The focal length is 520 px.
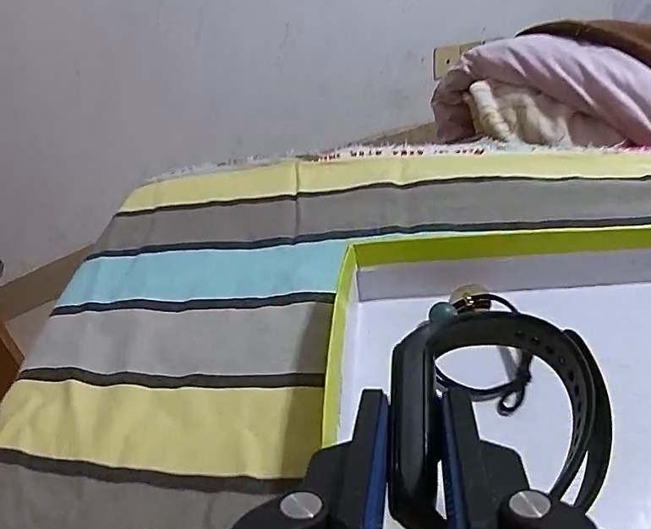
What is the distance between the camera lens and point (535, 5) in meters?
1.340

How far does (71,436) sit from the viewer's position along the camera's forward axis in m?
0.208

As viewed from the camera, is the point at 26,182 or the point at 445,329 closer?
the point at 445,329

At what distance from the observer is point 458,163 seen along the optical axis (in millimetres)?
350

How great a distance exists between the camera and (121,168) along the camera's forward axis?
3.685 feet

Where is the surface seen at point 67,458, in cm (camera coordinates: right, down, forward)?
(-11.7, 8.3, 19.8)

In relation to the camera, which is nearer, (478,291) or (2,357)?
(478,291)

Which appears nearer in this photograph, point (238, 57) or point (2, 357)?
point (2, 357)

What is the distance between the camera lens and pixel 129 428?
8.24 inches

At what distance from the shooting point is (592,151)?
341 millimetres

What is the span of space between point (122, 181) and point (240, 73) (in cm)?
36.5

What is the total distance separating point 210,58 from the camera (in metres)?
1.081

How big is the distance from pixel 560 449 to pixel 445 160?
0.765ft

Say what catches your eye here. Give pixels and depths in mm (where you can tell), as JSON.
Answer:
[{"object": "black strap bracelet", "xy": [555, 407]}, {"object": "striped cloth", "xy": [217, 340], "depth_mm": 248}, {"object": "lime-edged white tray", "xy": [589, 242], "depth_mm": 226}]

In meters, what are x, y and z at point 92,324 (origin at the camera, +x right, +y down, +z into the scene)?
(-0.130, 0.032, 0.267)

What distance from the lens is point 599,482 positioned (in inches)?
4.12

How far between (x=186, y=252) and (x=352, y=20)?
3.420 feet

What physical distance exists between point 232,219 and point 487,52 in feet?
1.498
